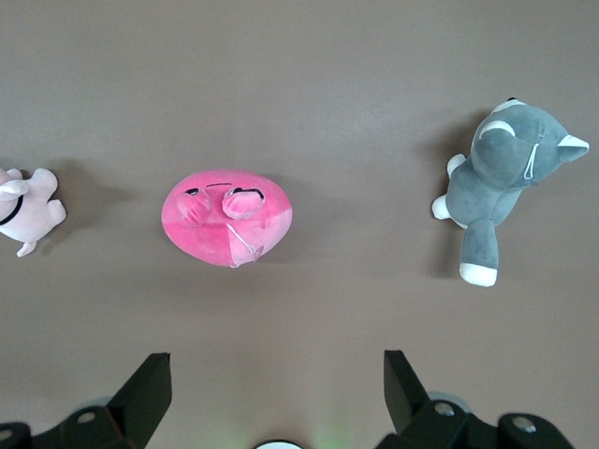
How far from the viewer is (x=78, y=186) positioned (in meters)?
0.61

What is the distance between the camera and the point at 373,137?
602 millimetres

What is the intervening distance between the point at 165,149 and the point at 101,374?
0.44 meters

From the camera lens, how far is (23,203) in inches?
21.43

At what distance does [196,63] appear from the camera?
58.2 cm

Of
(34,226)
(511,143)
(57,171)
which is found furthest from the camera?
(57,171)

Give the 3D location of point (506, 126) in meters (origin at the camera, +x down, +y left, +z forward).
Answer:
(-0.125, -0.259, 0.454)

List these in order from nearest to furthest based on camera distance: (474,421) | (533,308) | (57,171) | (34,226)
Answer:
(474,421), (34,226), (57,171), (533,308)

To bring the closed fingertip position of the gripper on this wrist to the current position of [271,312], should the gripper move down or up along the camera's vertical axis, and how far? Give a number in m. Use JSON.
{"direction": "down", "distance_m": 0.097}

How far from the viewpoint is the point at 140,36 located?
0.57 m

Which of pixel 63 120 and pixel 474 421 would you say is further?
pixel 63 120

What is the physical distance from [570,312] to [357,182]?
0.46 metres

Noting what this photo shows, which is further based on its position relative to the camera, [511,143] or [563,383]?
[563,383]

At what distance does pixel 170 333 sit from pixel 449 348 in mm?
514

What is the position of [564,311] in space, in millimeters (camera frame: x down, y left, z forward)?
(155, -481, 655)

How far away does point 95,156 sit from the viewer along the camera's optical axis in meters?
0.61

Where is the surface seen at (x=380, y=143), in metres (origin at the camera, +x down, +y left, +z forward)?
(-0.138, -0.131, 0.604)

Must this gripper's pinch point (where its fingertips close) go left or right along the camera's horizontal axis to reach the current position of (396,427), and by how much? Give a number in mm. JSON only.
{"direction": "right", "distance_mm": 46}

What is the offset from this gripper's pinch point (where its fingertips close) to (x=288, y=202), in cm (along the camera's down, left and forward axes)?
(-9.6, 0.9, 40.0)

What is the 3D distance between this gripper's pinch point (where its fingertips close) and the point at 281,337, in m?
0.52

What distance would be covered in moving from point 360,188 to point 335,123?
0.379 ft

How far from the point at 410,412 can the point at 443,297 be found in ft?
1.91

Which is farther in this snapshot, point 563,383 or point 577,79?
point 563,383

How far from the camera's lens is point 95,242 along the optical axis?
2.071ft

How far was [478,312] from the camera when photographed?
2.149 feet

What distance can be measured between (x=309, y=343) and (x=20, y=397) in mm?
557

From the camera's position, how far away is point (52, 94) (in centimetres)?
58.9
